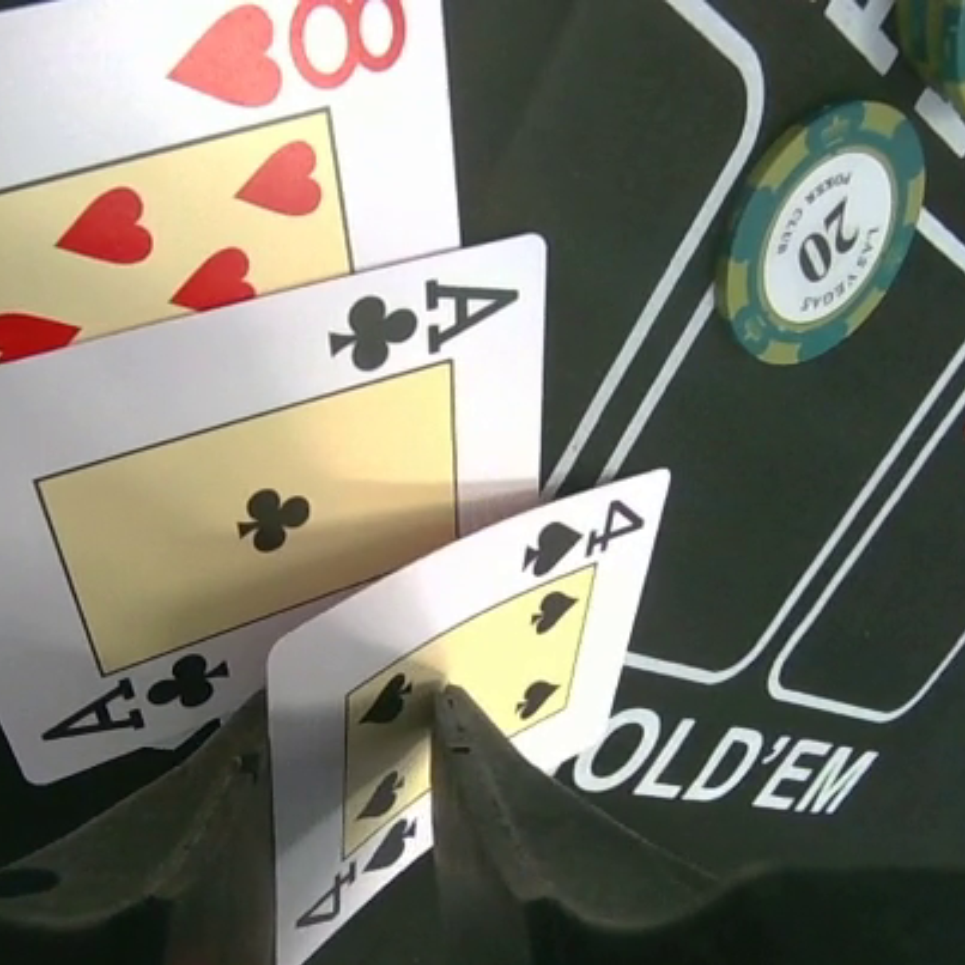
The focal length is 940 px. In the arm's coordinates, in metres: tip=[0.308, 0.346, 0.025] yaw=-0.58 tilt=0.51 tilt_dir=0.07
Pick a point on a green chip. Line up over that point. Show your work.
Green chip: pixel (824, 226)
Where the gripper would land: (355, 709)
Offset right in the image ≈ 0.082 m
Offset up in the image ≈ 0.065 m
Image right, in the arm's axes = (cos(yaw), sin(yaw)) = (cos(-0.58), sin(-0.58)) = (0.836, -0.548)
Image up, in the arm's axes = (-sin(yaw), cos(yaw)) = (0.548, 0.836)
Move = offset right * image right + offset up * image up = 0.082 * (0.836, -0.548) + 0.065 * (0.548, 0.836) = (0.104, 0.009) m
Target = tip + move = (0.308, 0.346) + (0.104, 0.009) = (0.412, 0.355) m
Distance to move = sqrt(0.104^2 + 0.009^2) = 0.104 m
Lined up before moving (within 0.02 m)? 0.104 >= 0.02, so no
